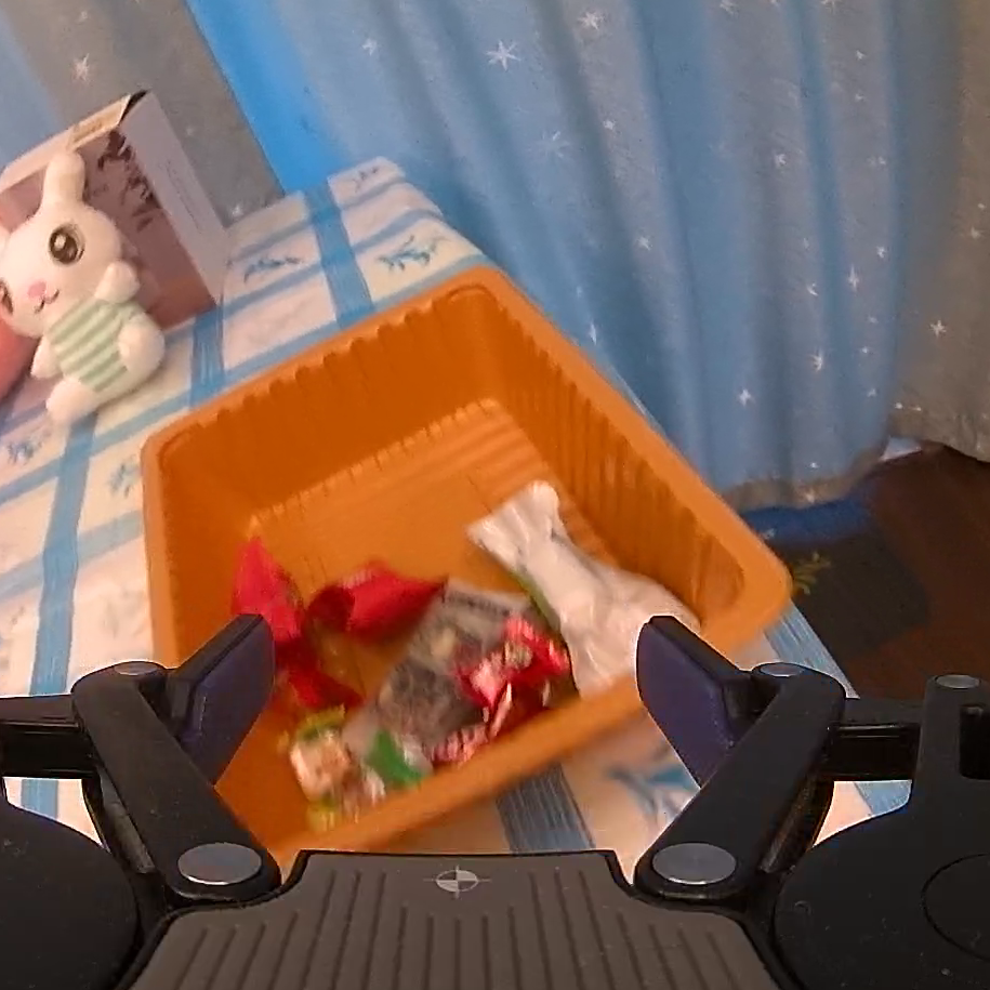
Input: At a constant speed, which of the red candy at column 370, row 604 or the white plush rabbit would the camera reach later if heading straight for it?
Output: the white plush rabbit
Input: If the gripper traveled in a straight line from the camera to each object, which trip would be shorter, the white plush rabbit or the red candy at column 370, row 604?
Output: the red candy
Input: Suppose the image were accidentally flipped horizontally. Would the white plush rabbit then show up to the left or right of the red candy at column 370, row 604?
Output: right
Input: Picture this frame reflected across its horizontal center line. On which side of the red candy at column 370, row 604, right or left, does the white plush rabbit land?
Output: left
